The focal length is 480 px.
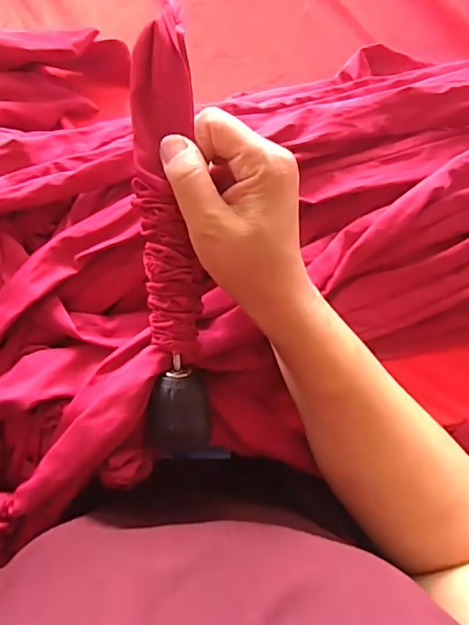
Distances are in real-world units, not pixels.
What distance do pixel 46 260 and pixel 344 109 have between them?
244 mm

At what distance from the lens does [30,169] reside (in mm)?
328

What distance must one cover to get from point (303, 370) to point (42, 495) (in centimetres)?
18.1

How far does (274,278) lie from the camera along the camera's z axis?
271 millimetres

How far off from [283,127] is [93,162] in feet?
0.465

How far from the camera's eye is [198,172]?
0.825 ft

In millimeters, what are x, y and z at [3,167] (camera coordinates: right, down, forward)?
(-169, -106, 327)

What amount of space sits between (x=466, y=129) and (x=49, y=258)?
1.079ft

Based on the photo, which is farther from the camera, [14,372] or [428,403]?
[428,403]

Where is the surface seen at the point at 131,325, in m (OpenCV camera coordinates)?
(-0.073, 0.008, 0.338)

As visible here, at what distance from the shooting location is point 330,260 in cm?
35.1

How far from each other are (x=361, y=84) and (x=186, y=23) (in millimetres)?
175

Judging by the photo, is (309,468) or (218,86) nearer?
(309,468)

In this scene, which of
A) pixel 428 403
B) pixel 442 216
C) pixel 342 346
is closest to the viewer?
pixel 342 346

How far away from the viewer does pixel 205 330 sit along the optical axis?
1.078ft

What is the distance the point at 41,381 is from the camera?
311 millimetres

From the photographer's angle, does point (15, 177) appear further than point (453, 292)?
No

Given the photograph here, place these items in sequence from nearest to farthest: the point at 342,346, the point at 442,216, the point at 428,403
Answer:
the point at 342,346
the point at 442,216
the point at 428,403

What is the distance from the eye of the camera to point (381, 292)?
1.196 ft

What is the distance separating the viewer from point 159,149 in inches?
10.27

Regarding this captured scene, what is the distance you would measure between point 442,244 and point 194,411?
0.212m

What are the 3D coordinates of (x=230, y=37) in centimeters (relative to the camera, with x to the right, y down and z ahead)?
(-0.3, -26.0, 42.8)

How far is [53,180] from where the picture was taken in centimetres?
32.4
